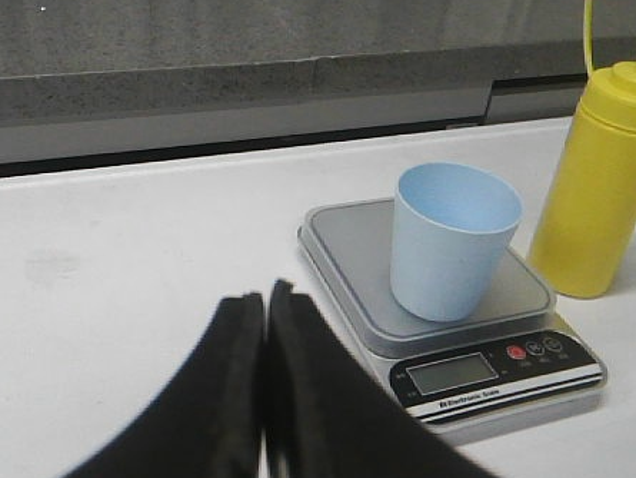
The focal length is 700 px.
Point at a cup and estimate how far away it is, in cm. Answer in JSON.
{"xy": [458, 211], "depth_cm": 46.5}
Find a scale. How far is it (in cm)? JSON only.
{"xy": [506, 368], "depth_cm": 44.7}
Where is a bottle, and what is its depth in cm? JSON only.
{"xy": [632, 103], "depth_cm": 45.5}
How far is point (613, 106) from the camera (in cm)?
46.2
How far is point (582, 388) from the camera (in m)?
0.441
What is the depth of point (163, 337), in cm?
47.7
